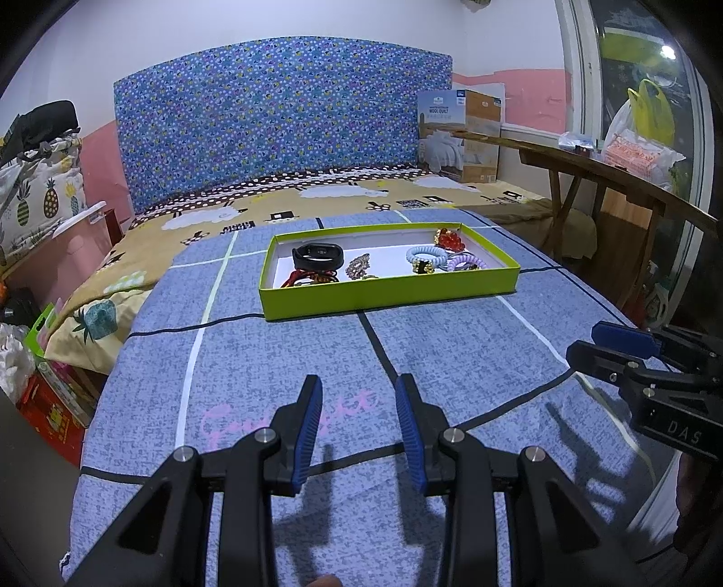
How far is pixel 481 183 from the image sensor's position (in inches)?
49.86

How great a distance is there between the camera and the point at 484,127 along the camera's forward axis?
110.1 cm

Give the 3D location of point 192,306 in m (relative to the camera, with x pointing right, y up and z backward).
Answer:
(-0.189, 0.005, -0.278)

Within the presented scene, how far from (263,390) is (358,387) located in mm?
69

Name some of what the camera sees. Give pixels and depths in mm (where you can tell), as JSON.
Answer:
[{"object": "blue patterned headboard", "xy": [280, 122], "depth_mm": 1152}, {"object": "lime-green shallow box", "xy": [389, 296], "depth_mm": 262}, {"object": "purple coil", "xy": [466, 262], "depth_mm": 319}, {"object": "sparkly hair clip", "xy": [358, 267], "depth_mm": 325}, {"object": "black wristband", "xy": [316, 255]}, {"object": "wooden bench", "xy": [601, 176]}]

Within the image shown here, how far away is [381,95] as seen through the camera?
122.1 centimetres

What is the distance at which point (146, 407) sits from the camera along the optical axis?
0.162 m

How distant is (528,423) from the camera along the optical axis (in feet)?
0.499

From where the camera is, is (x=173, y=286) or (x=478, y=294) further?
(x=173, y=286)

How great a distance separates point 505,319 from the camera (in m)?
0.250

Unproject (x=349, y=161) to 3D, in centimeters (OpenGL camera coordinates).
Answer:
(-4.4, 83.7, -140.4)

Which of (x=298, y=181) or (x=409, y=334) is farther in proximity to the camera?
(x=298, y=181)

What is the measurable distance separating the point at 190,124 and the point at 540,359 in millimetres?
1592

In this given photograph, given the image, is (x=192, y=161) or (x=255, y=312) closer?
(x=255, y=312)

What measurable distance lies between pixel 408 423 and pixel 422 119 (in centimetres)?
170.3

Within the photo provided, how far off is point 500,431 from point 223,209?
1086 millimetres

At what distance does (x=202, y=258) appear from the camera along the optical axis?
1.277 ft

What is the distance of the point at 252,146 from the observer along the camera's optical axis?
1173mm
